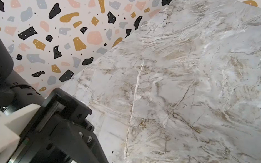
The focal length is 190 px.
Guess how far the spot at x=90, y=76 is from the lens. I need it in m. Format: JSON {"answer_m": 0.648}
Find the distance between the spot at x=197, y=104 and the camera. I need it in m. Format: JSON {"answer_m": 0.441}
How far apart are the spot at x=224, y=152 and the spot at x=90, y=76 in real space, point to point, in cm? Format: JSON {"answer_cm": 45.8}
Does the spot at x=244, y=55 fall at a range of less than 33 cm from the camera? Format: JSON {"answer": false}
